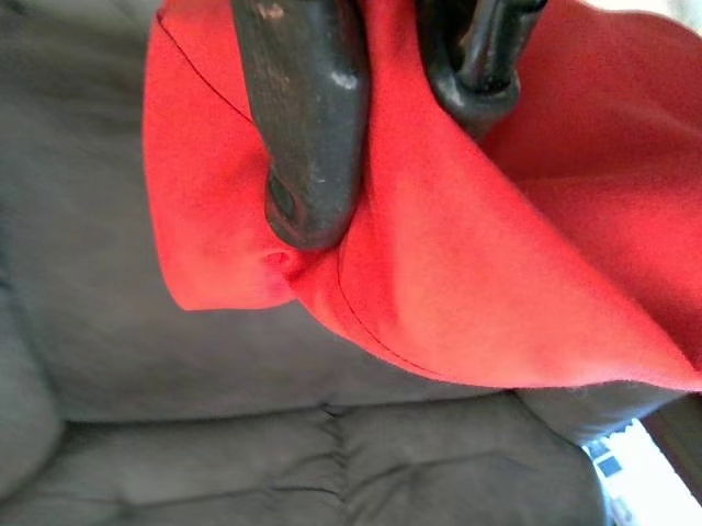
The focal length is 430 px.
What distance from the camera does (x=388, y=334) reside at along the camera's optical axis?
0.243 feet

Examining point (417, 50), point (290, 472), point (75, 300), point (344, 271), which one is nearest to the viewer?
point (417, 50)

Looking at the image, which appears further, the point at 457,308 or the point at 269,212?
the point at 269,212

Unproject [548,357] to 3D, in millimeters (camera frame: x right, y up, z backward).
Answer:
(30, -15, -67)

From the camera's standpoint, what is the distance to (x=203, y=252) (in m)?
0.10

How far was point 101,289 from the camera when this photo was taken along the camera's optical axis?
468 millimetres

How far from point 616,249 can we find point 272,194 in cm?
5.9

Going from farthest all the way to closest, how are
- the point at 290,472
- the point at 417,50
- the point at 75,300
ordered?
the point at 290,472, the point at 75,300, the point at 417,50

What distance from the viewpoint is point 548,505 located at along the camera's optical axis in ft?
3.11

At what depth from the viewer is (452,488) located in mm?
892

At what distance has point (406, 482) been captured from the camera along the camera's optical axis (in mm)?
875

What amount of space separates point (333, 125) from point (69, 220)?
44.7cm

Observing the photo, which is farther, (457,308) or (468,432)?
(468,432)

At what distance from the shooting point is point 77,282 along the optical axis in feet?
1.49

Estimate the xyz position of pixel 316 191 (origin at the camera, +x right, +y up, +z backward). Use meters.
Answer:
(-0.005, 0.010, -0.065)

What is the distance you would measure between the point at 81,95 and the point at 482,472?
958 millimetres

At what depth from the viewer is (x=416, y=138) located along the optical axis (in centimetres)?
5.7

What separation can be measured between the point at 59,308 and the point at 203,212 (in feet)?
1.58

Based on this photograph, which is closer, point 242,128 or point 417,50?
point 417,50

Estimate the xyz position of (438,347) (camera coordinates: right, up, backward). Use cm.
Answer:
(1.4, -1.4, -6.9)

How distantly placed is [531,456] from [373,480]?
37.8cm

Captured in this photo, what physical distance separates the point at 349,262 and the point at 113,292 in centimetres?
47.5

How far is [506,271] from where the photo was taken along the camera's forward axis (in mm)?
61
